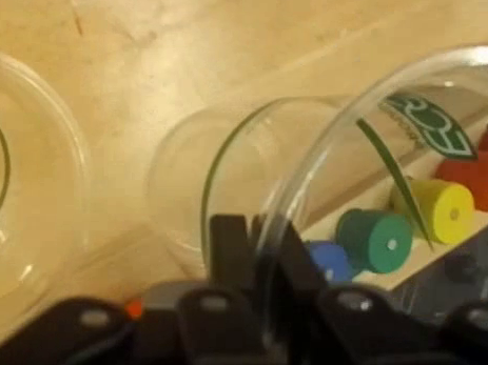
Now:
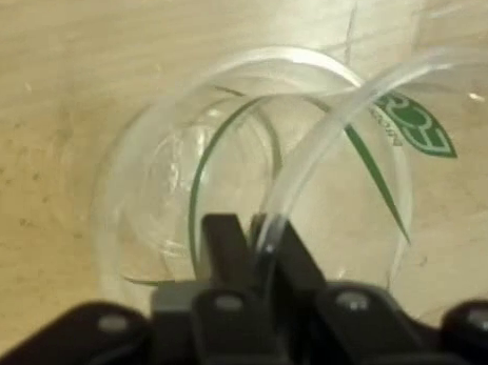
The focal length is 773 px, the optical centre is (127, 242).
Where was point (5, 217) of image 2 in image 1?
out of view
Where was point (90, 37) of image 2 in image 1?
out of view
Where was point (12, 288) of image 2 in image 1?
out of view
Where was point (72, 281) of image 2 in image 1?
out of view
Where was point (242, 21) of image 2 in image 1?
out of view
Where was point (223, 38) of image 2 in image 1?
out of view
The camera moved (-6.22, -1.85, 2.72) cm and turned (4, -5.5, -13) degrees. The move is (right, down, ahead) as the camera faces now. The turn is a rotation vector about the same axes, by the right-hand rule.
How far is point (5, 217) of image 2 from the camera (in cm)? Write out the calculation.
Match in image 1: out of view, so can't triangulate
Depth by eye ≈ 29.3 cm
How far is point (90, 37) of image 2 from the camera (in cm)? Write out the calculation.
Match in image 1: out of view, so can't triangulate
Depth by eye ≈ 28.9 cm
